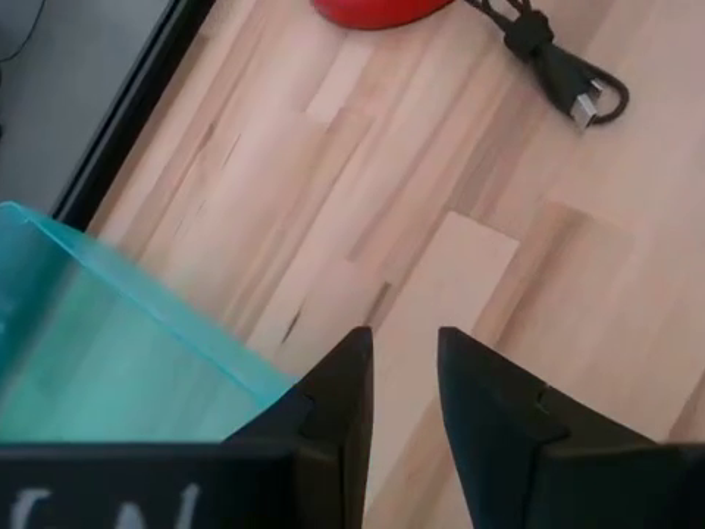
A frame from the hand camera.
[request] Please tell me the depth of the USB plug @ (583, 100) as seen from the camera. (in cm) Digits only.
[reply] 22.6
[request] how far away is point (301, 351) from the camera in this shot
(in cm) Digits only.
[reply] 27.3
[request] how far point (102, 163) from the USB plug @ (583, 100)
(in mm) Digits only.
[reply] 331
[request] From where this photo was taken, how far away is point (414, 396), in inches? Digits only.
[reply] 9.5
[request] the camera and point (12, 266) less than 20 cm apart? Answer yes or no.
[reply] no
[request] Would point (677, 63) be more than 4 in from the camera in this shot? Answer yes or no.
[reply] yes
